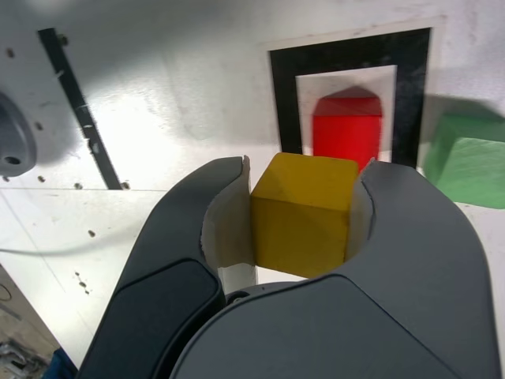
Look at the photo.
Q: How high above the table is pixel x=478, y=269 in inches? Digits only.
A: 6.4
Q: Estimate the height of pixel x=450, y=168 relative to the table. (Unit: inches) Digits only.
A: 1.5
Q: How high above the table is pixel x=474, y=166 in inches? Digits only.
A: 1.5
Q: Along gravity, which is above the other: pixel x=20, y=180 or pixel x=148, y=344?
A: pixel x=148, y=344
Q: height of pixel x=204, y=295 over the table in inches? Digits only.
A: 7.0
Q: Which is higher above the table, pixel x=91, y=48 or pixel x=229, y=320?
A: pixel x=229, y=320
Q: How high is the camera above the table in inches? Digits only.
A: 8.6
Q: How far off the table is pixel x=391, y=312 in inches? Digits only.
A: 7.0
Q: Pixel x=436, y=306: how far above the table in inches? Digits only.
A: 6.9
